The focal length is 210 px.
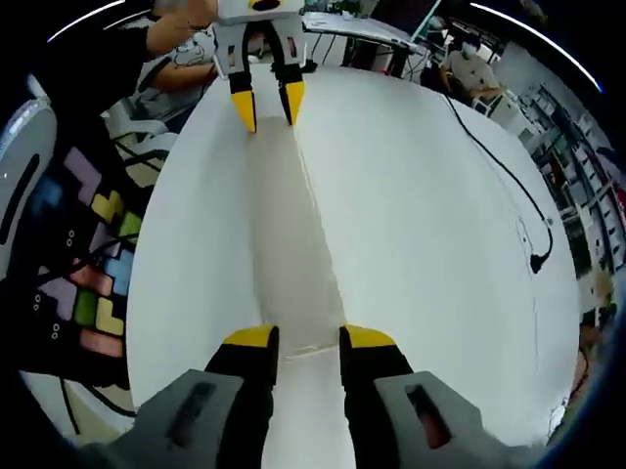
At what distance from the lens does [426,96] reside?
1.238 ft

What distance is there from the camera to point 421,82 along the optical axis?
52.41 inches

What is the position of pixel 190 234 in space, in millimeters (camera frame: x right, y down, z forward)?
(-114, 0, 173)

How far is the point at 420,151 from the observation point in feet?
0.849

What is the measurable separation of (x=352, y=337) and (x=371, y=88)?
444mm

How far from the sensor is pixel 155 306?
0.457 feet

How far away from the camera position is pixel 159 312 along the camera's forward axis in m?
0.138

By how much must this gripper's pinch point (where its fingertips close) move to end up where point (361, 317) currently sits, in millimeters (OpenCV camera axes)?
(31, 13, 30)

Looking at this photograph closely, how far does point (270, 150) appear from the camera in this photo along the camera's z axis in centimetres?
19.3

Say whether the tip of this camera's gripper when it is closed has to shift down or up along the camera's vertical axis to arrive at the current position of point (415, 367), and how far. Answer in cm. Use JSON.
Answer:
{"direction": "down", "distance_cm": 6.5}

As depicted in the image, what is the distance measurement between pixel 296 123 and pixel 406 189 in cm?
16.7

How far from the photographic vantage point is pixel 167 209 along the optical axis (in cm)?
18.1

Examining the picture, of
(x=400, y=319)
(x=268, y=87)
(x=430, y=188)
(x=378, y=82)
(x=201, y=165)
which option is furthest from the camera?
(x=378, y=82)

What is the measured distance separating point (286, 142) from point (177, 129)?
0.481 meters

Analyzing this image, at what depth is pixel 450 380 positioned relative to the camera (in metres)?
0.131

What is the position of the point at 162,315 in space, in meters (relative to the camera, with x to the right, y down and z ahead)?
(-0.130, 0.071, 0.137)

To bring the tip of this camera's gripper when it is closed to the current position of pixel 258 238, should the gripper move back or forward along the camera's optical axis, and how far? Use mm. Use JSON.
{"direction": "forward", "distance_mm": 32}

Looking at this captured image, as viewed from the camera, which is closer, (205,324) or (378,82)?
(205,324)

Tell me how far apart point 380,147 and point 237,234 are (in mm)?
211

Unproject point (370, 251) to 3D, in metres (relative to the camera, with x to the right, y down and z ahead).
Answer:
(0.055, 0.016, 0.184)

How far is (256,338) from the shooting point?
8.8 cm

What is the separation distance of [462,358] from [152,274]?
0.322 meters

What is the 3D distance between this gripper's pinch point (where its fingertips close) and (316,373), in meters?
0.054

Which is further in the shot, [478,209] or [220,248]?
[478,209]

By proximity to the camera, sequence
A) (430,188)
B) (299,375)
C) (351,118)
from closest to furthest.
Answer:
1. (299,375)
2. (430,188)
3. (351,118)

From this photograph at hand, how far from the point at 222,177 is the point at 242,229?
0.229ft

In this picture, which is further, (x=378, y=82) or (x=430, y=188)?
(x=378, y=82)
